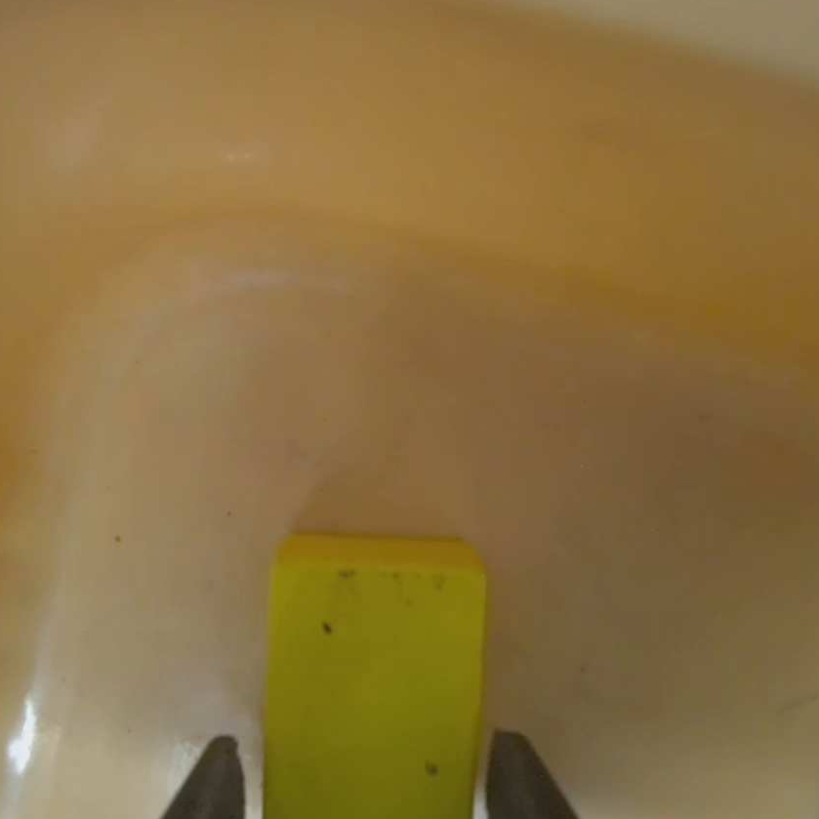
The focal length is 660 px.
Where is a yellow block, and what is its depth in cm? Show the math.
Position in the image: (377, 603)
Opposite edges: (265, 735), (477, 744)
Size in pixels = √((477 − 265)² + (744 − 735)²) = 212 px
Real size ≈ 2.9 cm
Distance from the camera = focal length × real size / size in pixels = 660 × 2.9 / 212 = 9.0 cm
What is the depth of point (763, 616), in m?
0.102
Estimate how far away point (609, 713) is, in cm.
10.3
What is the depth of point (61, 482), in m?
0.109
